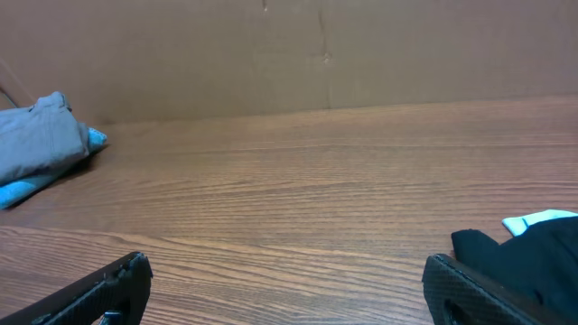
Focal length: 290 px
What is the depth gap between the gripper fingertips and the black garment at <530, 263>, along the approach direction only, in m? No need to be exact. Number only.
0.11
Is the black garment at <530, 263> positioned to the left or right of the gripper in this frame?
right
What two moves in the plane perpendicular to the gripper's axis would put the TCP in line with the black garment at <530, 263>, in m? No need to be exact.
0.20 to the right, then 0.10 down
